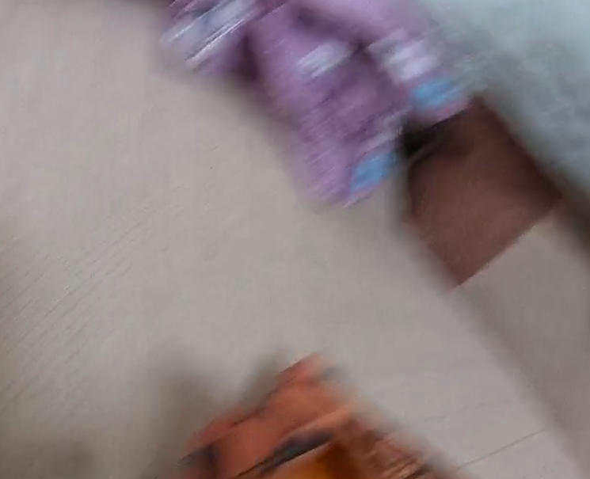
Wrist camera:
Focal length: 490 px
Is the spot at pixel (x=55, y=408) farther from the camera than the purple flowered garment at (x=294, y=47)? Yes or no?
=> No
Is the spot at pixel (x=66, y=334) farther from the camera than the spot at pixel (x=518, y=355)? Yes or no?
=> No
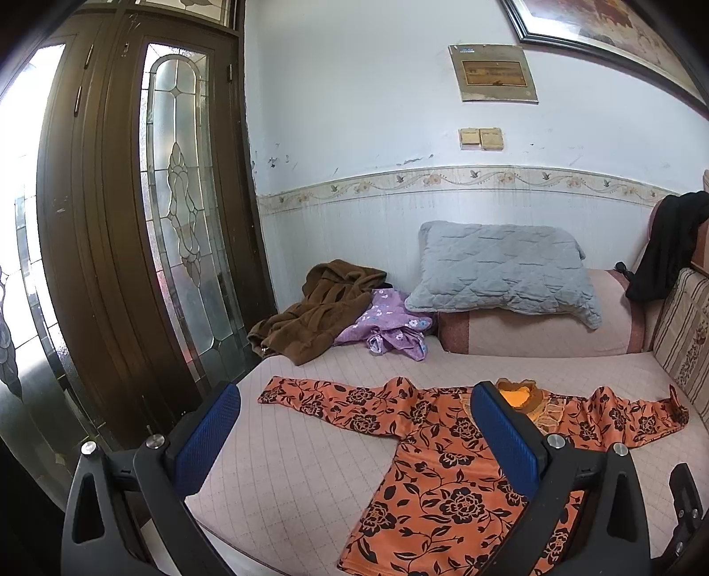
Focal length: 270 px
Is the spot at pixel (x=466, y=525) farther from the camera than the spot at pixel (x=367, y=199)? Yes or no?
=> No
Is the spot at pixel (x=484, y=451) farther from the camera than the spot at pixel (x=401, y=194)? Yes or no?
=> No
